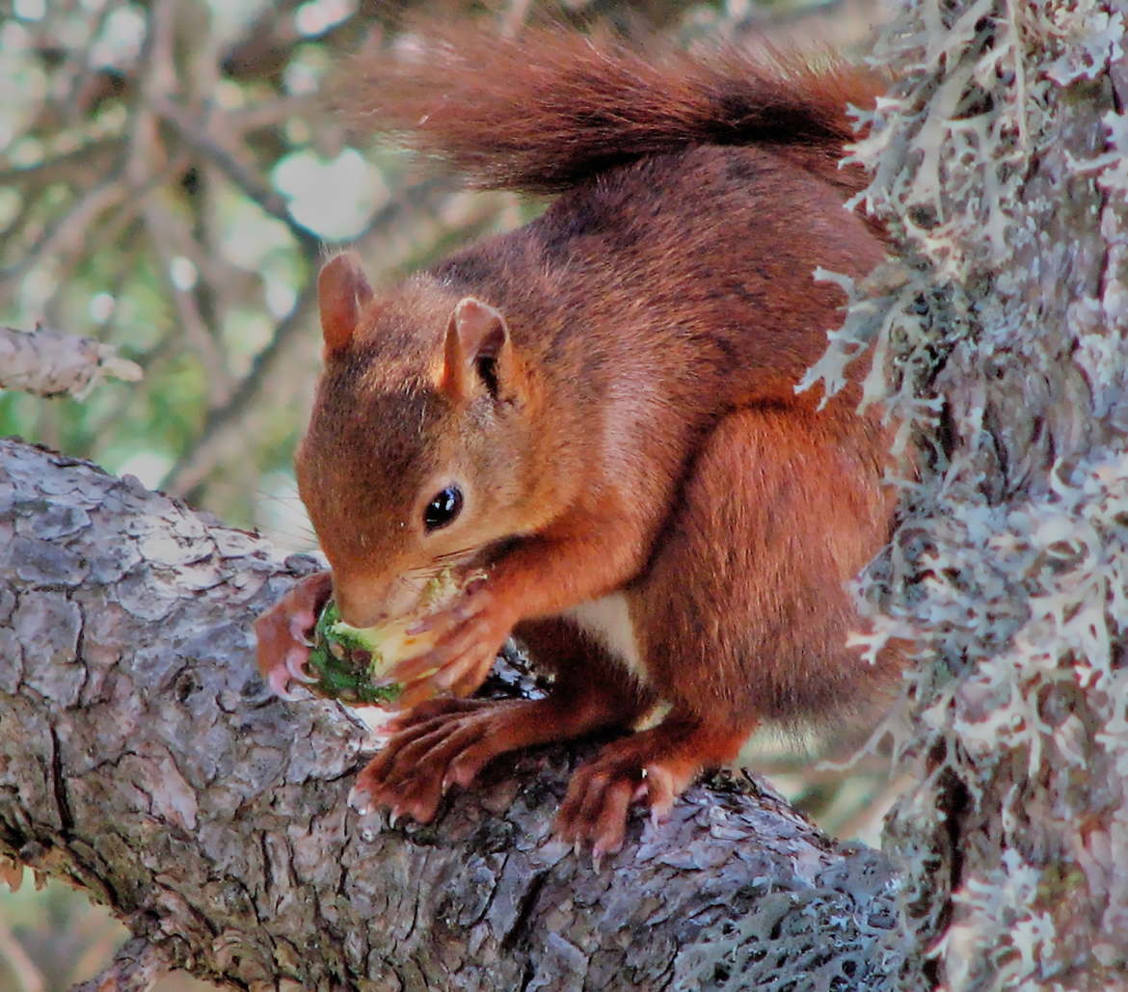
how wide is the food held in paws at (373, 648), more than 0.01 meters? Yes or no? -> yes
